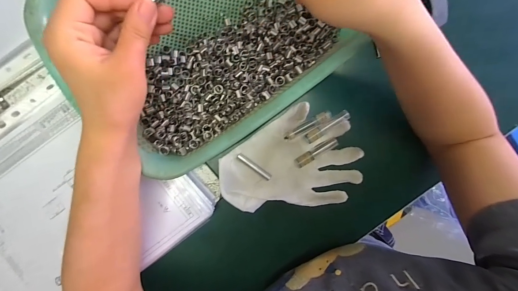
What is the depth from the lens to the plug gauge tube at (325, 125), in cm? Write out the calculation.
Opposite edges: (306, 140), (348, 112)
True size across the line of sight ≈ 6.2 cm
Apparent size = √((348 − 306)² + (140 − 112)²) = 50 px
Focal length ≈ 260 px
Distance from the camera = focal length × true size ÷ apparent size = 260 × 6.2 ÷ 50 = 32.2 cm
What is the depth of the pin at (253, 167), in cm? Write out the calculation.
Opposite edges: (237, 154), (270, 178)
True size across the line of sight ≈ 5.1 cm
Apparent size = √((270 − 237)² + (178 − 154)²) = 41 px
Distance from the camera = focal length × true size ÷ apparent size = 260 × 5.1 ÷ 41 = 32.3 cm
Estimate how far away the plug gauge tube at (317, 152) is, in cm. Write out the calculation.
Opposite edges: (296, 164), (336, 139)
True size across the line of sight ≈ 6.0 cm
Apparent size = √((336 − 296)² + (164 − 139)²) = 47 px
Distance from the camera = focal length × true size ÷ apparent size = 260 × 6.0 ÷ 47 = 33.2 cm
